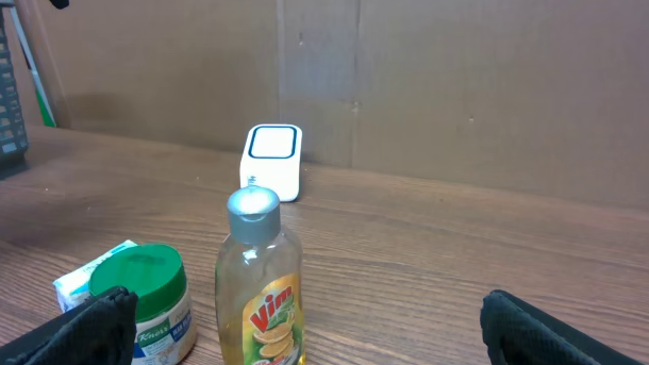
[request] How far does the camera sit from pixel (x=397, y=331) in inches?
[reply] Its depth is about 12.5 in.
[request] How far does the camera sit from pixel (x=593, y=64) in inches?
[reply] Its depth is about 18.8 in.
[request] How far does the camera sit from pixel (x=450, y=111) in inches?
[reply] Its depth is about 22.1 in.
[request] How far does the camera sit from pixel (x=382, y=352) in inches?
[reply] Its depth is about 11.7 in.
